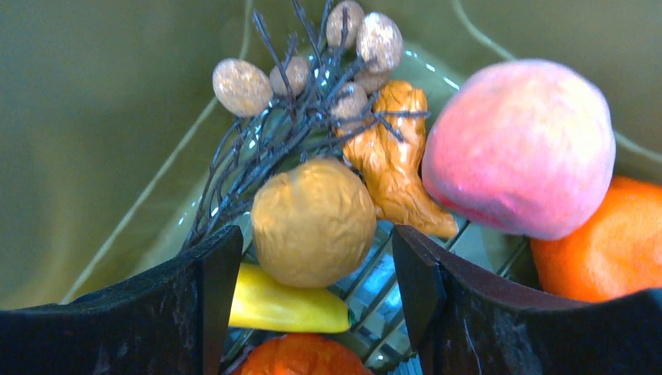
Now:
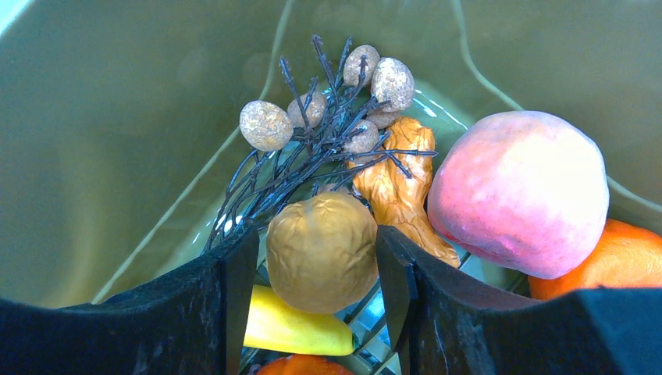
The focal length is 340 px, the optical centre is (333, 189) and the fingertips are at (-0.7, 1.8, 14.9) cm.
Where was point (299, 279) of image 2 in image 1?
[285, 250]
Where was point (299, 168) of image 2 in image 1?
[284, 137]
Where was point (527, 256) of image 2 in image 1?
[529, 215]
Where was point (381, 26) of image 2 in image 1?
out of view
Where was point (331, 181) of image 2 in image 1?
[320, 152]
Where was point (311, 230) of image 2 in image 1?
[296, 198]
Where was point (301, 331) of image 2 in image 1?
[293, 308]
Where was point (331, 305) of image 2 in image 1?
[322, 278]
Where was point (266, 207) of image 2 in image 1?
[252, 181]
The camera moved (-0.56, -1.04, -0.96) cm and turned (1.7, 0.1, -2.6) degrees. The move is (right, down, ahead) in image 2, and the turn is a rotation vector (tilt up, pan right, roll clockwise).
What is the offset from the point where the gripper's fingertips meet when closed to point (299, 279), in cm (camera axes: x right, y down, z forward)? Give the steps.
Match in image 1: (285, 250)
Lens distortion: small
With the camera's turn undone = (285, 250) rotated by (-1.7, -0.1, 2.6) degrees = (281, 258)
Parallax in y = 258 − 279 = -21 px
Pixels from centre = 258 − 189 = 69 px
Depth = (focal length × move down − pixels from centre × move ahead) ÷ parallax = (340 × (-1.04) − 69 × (-0.96)) ÷ (-21) = (-353.6 − (-66.24)) ÷ (-21) = -287.36 ÷ (-21) = 13.7 cm
Right of the camera = (x − centre x) × depth ÷ focal length = (299 − 333) × 13.7 ÷ 340 = -1.4 cm
Down from the camera = (y − centre y) × depth ÷ focal length = (279 − 189) × 13.7 ÷ 340 = 3.6 cm
Offset = (right, down, depth) − fingertips = (-1.4, 3.6, 13.7) − (-0.7, 1.8, 14.9) = (-0.7, 1.8, -1.2) cm
Between the fingers? yes
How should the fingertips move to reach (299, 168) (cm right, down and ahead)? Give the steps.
Match in image 1: (284, 137)
Lens distortion: small
With the camera's turn undone = (284, 137) rotated by (-1.7, -0.1, 2.6) degrees = (286, 145)
Parallax in y = 145 − 168 = -23 px
Pixels from centre = 145 − 189 = -44 px
Depth = (focal length × move down − pixels from centre × move ahead) ÷ parallax = (340 × (-1.04) − (-44) × (-0.96)) ÷ (-23) = (-353.6 − 42.24) ÷ (-23) = -395.84 ÷ (-23) = 17.2 cm
Right of the camera = (x − centre x) × depth ÷ focal length = (299 − 333) × 17.2 ÷ 340 = -1.7 cm
Down from the camera = (y − centre y) × depth ÷ focal length = (168 − 189) × 17.2 ÷ 340 = -1.1 cm
Offset = (right, down, depth) − fingertips = (-1.7, -1.1, 17.2) − (-0.7, 1.8, 14.9) = (-1.0, -2.9, 2.3) cm
Between the fingers? no
